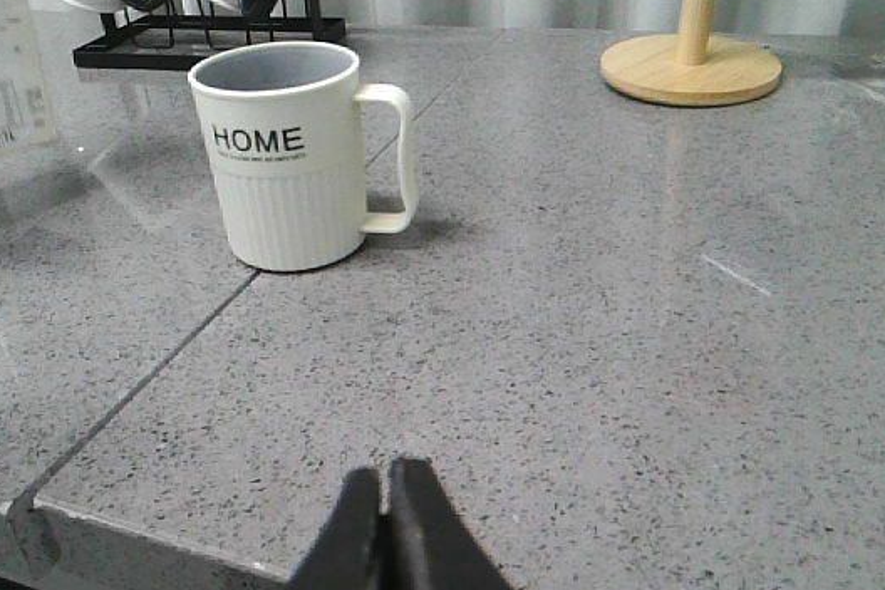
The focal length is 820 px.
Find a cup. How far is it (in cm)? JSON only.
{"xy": [279, 104], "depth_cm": 36.8}
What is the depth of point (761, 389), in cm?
32.4
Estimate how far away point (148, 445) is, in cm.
32.3
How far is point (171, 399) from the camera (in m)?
0.346
